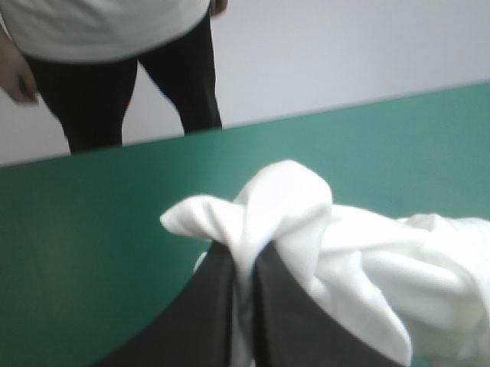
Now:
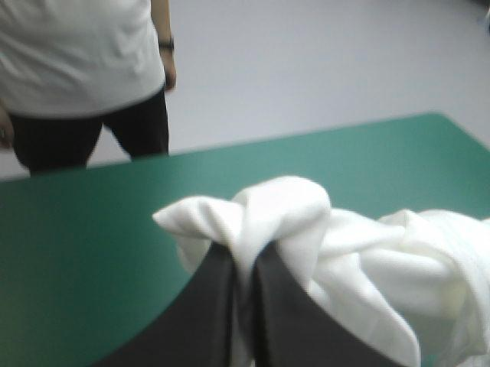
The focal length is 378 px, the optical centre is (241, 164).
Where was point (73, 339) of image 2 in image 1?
out of view
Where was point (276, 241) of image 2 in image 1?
moved
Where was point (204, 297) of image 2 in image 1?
on the gripper
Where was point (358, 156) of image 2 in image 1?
[469, 140]
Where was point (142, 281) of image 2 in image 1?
hidden
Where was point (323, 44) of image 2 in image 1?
out of view
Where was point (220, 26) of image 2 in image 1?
out of view
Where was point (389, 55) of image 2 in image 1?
out of view
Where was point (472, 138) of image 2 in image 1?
out of view
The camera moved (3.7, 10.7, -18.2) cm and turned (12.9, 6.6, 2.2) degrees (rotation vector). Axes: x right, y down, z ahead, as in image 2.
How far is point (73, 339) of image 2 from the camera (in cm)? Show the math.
Same point in image 1: out of view, so can't triangulate
Depth by eye ≈ 51.5 cm
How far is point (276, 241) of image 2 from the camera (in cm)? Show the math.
Same point in image 1: it moved, so can't triangulate
Depth by eye ≈ 10.9 cm
